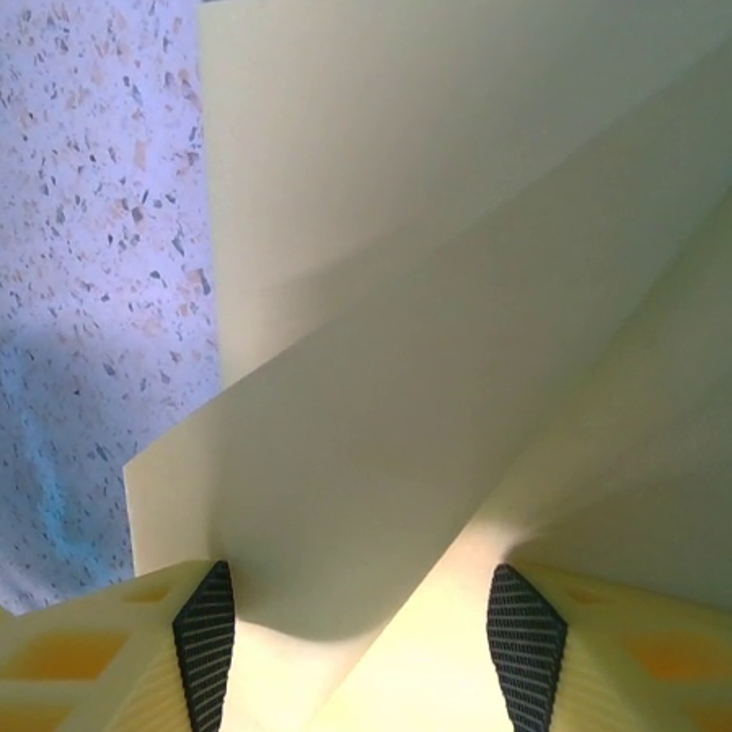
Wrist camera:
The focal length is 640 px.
Horizontally, the paper at <488, 284> is offset from the gripper to the right.
The up/down offset of the paper at <488, 284> from the tool axis, in the gripper's frame, is 46 mm up.
The depth of the paper at <488, 284> is 75 mm.
